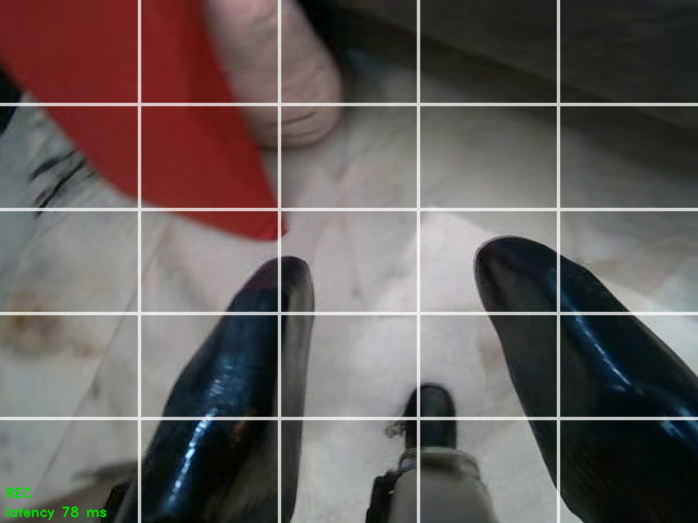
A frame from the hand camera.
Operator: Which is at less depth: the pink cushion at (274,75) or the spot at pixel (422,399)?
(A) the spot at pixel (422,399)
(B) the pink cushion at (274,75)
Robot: (B)
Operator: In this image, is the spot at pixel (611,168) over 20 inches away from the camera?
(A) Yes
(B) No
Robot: (A)
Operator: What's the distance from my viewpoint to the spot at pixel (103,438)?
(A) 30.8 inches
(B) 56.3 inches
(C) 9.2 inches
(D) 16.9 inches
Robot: (A)
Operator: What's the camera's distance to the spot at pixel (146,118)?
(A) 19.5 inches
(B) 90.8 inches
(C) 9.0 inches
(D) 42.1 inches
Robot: (A)
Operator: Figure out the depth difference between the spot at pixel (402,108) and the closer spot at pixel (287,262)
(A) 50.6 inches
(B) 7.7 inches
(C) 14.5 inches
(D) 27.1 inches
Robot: (D)
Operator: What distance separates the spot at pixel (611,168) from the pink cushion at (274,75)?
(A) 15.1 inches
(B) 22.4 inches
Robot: (B)
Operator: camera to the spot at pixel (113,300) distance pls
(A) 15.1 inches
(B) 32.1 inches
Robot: (B)
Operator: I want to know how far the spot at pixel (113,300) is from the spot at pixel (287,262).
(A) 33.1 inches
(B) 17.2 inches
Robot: (A)
